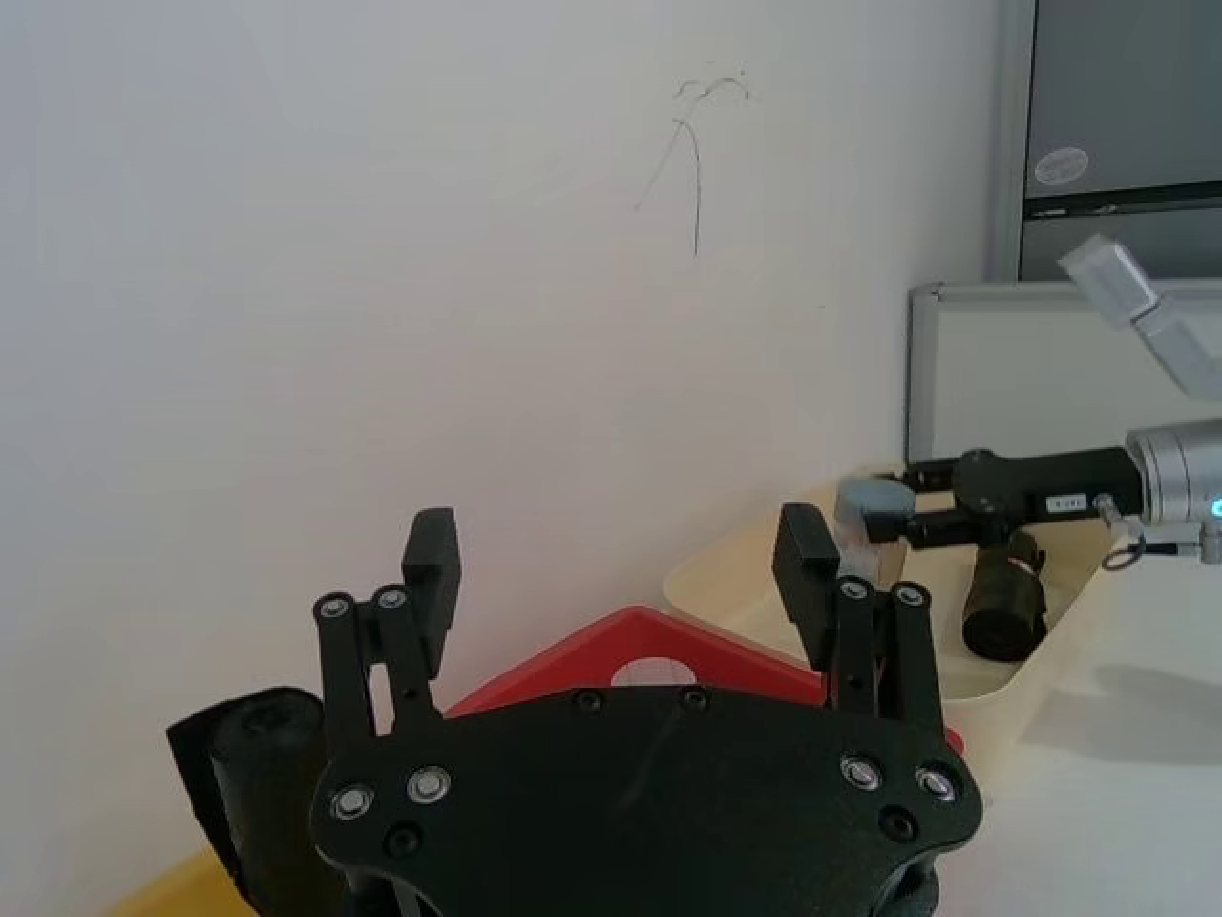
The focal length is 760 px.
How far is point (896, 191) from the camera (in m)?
0.926
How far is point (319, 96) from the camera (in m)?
0.384
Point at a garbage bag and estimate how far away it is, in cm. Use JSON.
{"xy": [1003, 602], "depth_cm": 59.3}
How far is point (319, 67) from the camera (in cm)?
38.1
